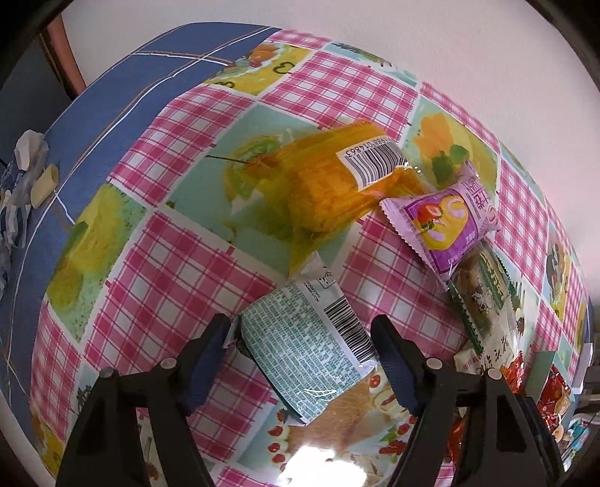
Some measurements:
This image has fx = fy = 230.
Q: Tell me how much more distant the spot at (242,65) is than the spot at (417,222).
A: 5.4 centimeters
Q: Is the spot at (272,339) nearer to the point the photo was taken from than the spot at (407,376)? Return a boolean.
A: false
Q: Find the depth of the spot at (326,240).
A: 13.4 centimeters
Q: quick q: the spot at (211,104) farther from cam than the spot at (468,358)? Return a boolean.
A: true
